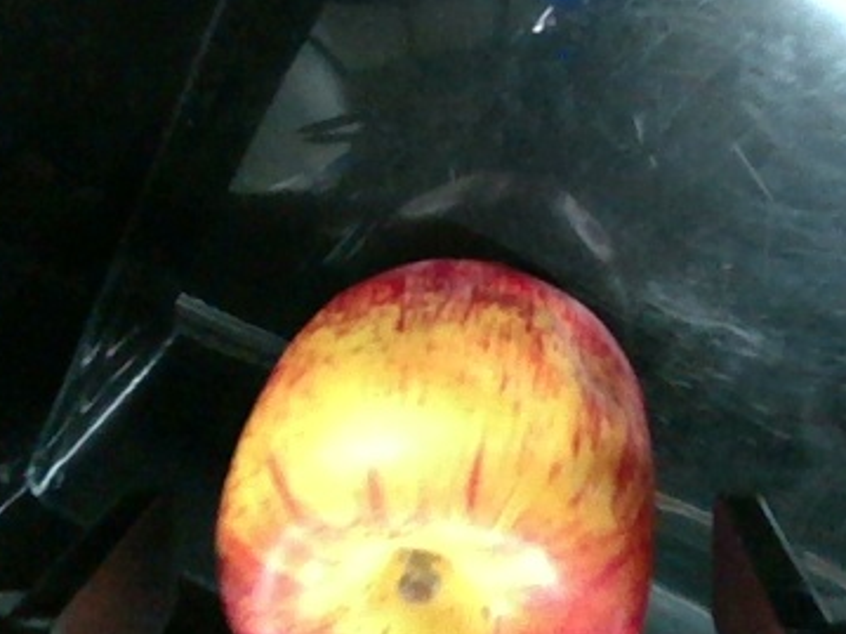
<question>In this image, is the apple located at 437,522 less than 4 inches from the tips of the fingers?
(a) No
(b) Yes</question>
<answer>(b)</answer>
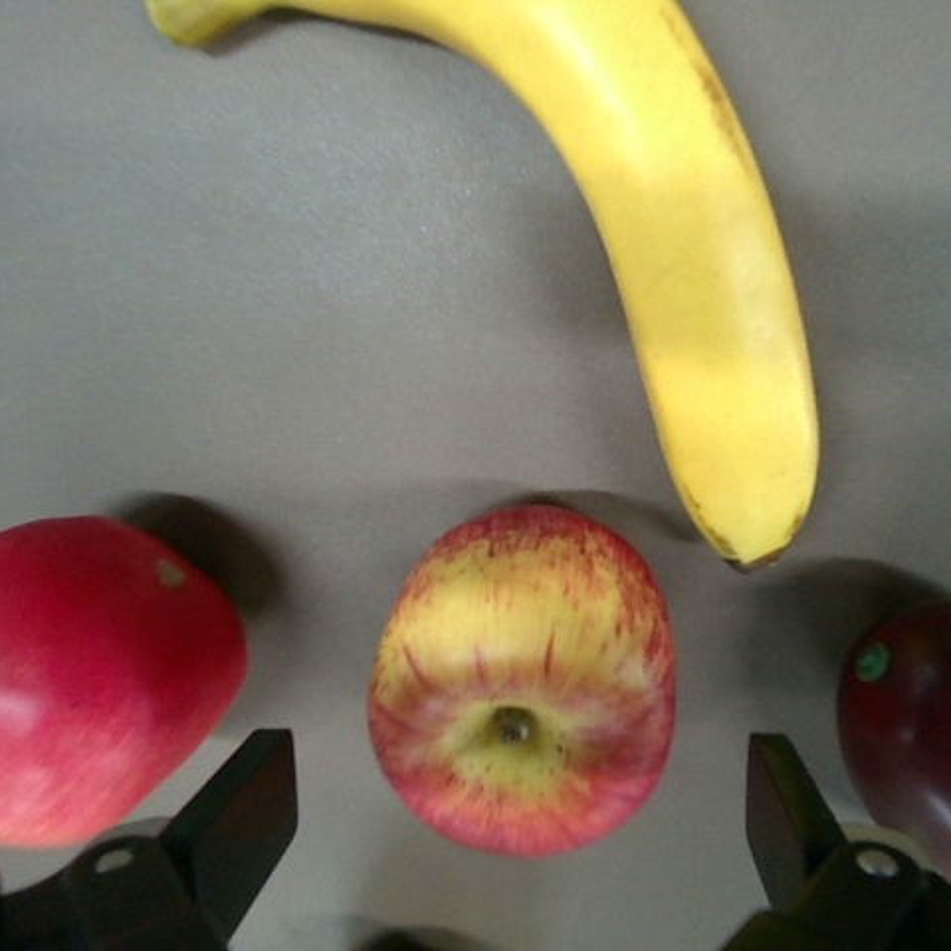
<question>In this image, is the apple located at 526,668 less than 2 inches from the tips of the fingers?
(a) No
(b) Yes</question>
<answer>(b)</answer>
